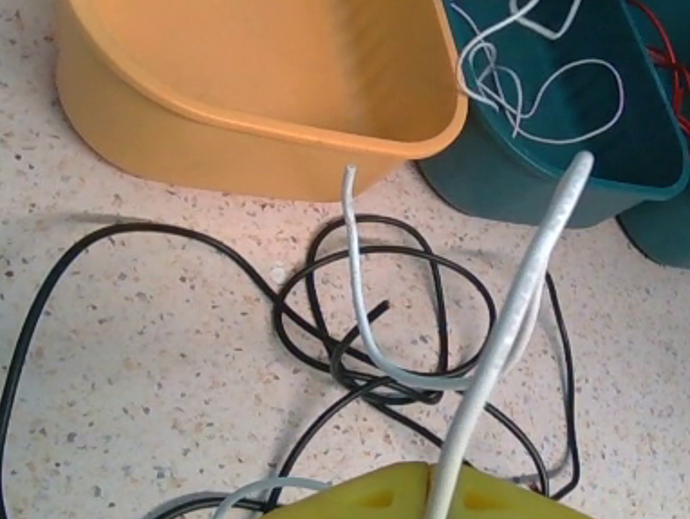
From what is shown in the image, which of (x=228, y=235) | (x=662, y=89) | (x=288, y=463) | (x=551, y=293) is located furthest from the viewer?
(x=662, y=89)

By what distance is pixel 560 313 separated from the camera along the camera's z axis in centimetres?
36.0

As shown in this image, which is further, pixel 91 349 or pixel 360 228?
pixel 360 228

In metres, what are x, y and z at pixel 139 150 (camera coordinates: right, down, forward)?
(-0.072, -0.038, 0.256)

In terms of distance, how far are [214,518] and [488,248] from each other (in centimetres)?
19.8

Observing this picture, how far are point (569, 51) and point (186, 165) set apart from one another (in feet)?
0.99

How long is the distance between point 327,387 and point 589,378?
0.16 m

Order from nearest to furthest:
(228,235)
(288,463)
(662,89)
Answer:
(288,463)
(228,235)
(662,89)

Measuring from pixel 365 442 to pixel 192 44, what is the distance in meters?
0.19

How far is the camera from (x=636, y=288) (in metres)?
0.42

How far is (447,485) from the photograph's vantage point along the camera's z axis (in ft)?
0.24

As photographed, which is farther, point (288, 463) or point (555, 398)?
point (555, 398)

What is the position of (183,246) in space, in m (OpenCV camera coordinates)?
(-0.061, -0.005, 0.276)

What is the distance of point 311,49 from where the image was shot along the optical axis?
14.10 inches

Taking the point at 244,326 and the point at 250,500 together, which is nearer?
the point at 250,500

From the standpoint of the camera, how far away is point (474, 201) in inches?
13.72

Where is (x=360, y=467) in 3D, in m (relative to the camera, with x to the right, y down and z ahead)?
(0.006, 0.080, 0.272)

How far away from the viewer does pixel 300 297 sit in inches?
11.53

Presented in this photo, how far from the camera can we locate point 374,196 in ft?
1.12

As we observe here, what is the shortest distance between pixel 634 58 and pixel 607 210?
0.376 feet

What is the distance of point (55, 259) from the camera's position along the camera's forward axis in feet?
0.82

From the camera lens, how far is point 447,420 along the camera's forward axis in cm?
30.3

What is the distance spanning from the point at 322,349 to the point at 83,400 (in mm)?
92
